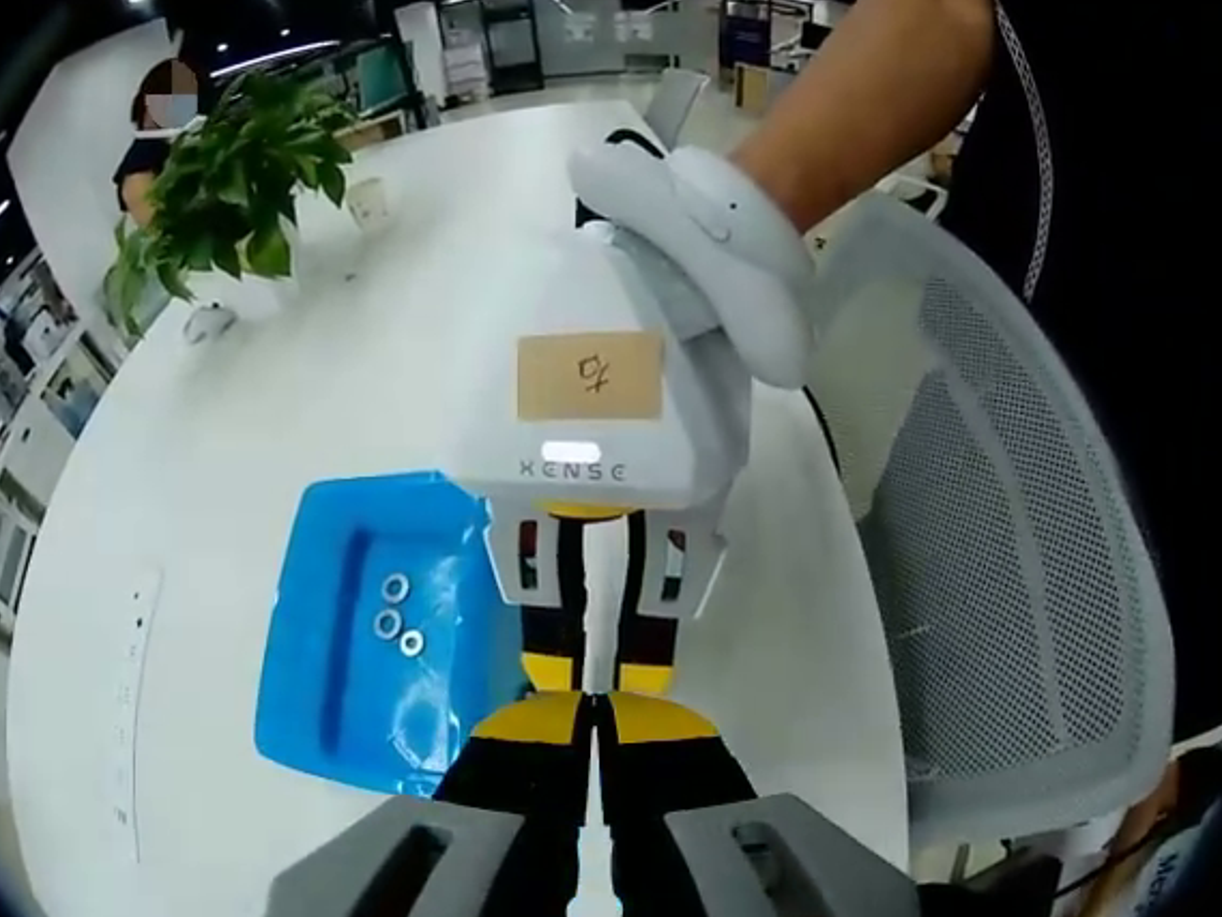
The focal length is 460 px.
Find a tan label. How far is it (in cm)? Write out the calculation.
Location: (598, 376)
Edges: (518, 375), (660, 375)
Span in the image = 660 - 518 = 142 px
Real span ~ 2.5 cm
Depth = focal length * real span / span in the image = 460 * 2.5 / 142 = 8.1 cm
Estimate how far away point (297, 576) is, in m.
0.219
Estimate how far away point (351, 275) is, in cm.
50.1
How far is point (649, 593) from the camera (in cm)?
15.9
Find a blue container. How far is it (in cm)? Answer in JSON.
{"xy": [355, 711], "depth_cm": 21.4}
